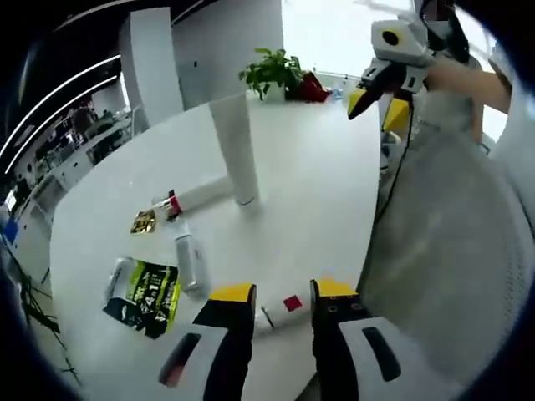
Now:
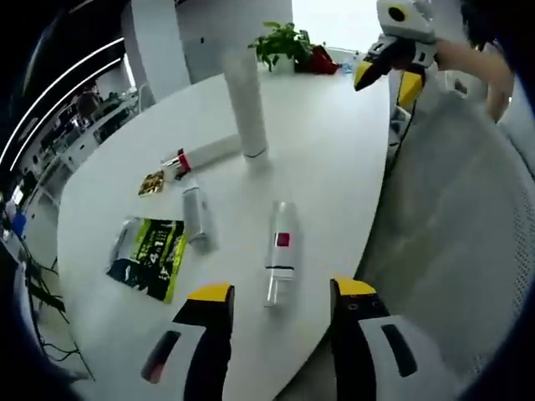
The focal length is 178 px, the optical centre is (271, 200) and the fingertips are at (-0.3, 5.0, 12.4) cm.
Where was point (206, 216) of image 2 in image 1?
[199, 266]
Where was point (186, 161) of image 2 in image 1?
[178, 204]
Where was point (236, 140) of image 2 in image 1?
[228, 185]
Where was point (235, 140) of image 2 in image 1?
[226, 185]
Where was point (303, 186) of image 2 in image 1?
[293, 231]
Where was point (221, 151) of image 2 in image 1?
[213, 194]
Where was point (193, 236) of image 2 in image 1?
[187, 287]
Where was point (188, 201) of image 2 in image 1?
[181, 249]
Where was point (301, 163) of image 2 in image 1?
[291, 203]
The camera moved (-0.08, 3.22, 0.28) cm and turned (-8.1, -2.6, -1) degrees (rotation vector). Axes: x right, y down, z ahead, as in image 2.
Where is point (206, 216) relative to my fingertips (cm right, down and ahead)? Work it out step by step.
Match in image 1: (199, 266)
Lens distortion: too large to triangulate
Estimated depth ≈ 22.5 cm
Right of the camera ≈ -8.7 cm
Down from the camera ≈ 2.2 cm
Offset = (right, down, depth) - fingertips = (-8.7, 2.2, 22.5) - (-0.3, 5.0, 12.4) = (-8.4, -2.8, 10.1) cm
If I closed now, would that point be between the fingertips? no
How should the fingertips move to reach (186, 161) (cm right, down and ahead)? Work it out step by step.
Match in image 1: (178, 204)
Lens distortion: too large to triangulate
Estimated depth ≈ 28.8 cm
Right of the camera ≈ -15.2 cm
Down from the camera ≈ -7.0 cm
Offset = (right, down, depth) - fingertips = (-15.2, -7.0, 28.8) - (-0.3, 5.0, 12.4) = (-14.9, -12.0, 16.4) cm
If I closed now, would that point be between the fingertips? no
